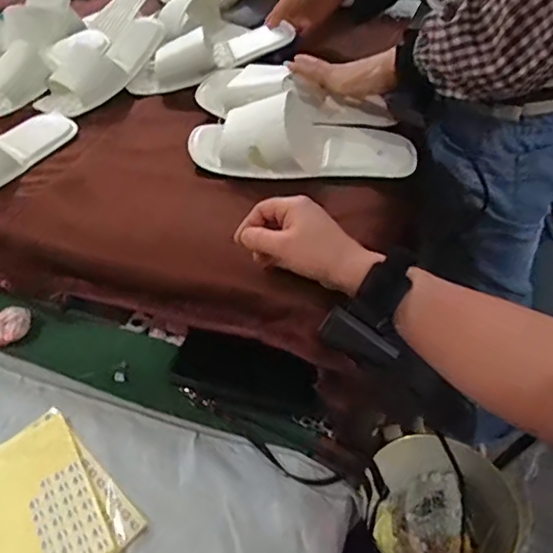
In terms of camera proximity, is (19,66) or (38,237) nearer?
(38,237)

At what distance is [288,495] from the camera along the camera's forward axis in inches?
19.81

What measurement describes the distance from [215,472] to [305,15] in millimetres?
716

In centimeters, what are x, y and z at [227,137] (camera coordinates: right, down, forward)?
(-6.0, -16.8, 67.1)

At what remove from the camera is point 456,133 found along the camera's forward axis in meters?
0.669

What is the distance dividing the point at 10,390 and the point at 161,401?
177mm

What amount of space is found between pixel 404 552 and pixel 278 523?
601 millimetres

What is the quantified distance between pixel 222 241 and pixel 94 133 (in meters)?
0.286

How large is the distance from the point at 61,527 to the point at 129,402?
13.2 cm

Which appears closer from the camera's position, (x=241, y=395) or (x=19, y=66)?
(x=241, y=395)

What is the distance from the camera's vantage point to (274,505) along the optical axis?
0.495 meters

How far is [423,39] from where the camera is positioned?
1.910 feet

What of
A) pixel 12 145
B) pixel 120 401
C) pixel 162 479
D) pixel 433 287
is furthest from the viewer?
pixel 12 145

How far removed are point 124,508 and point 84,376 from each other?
15.9 centimetres

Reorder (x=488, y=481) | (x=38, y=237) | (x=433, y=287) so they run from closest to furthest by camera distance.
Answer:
(x=433, y=287), (x=38, y=237), (x=488, y=481)

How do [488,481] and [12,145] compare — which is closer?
[12,145]

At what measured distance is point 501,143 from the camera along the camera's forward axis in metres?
0.668

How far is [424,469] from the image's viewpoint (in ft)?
3.378

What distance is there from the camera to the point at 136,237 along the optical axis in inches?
25.08

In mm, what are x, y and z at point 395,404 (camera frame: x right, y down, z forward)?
(252, 272, 1204)

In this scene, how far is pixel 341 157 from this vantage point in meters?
0.664

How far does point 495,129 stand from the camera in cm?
65.8

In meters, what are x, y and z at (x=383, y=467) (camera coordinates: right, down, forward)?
(0.199, 0.356, 1.058)
